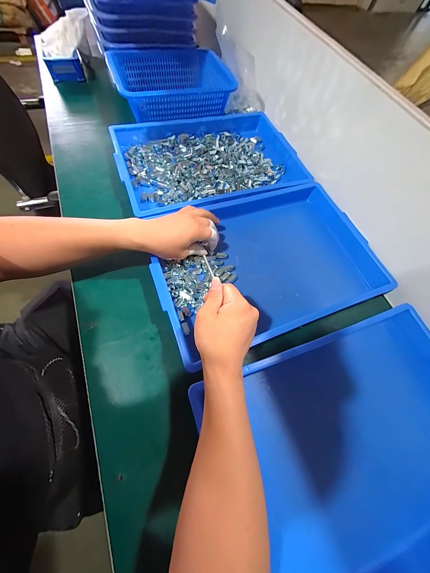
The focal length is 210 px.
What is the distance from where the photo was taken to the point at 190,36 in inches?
23.08

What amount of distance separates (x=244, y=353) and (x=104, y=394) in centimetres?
22.7

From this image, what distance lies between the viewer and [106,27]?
0.513 metres

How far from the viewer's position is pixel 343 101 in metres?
0.400

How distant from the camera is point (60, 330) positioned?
0.417 meters

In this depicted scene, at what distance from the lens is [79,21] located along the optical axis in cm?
58.1

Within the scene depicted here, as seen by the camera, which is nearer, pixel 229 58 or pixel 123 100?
pixel 229 58

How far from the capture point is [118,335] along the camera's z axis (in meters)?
0.343

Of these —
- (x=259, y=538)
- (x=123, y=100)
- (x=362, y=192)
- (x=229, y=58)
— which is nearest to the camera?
(x=259, y=538)

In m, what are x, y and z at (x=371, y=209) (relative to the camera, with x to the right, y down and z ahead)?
(0.368, -0.181, 0.485)

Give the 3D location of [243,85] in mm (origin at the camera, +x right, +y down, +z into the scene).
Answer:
(76, -536, 549)

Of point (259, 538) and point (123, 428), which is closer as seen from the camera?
point (259, 538)

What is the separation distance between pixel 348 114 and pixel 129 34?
0.595 metres

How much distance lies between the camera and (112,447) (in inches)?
11.24

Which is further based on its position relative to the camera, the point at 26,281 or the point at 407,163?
the point at 26,281

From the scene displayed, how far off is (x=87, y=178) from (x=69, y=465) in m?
0.566

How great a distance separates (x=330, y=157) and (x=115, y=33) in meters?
0.632

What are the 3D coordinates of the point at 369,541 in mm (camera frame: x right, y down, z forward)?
(209, 344, 278)

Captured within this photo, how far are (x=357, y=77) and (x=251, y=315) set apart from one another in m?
0.464

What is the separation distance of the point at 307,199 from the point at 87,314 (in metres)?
0.542

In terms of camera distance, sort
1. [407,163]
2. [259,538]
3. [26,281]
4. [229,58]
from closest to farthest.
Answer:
[259,538] < [407,163] < [229,58] < [26,281]

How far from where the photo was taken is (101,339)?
33.9cm

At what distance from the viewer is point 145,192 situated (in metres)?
0.470
